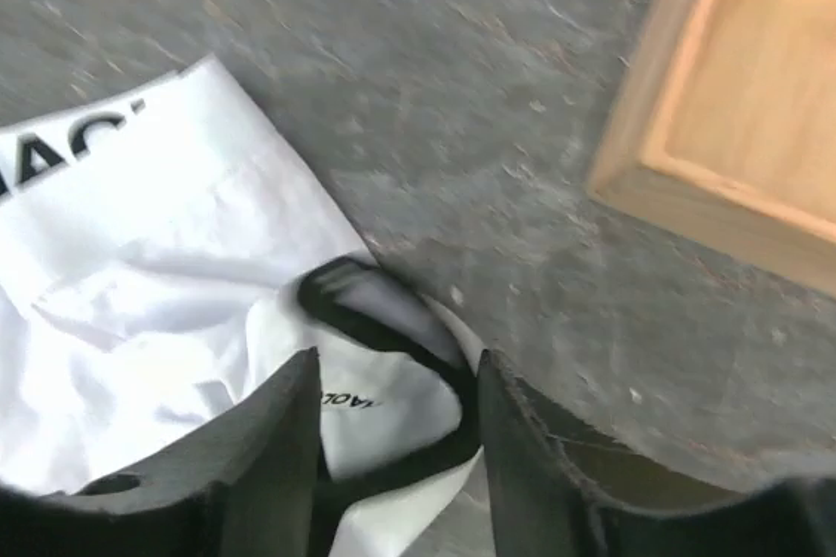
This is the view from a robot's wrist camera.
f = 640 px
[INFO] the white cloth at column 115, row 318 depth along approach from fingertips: 31 mm
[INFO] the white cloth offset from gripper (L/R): 84 mm to the left
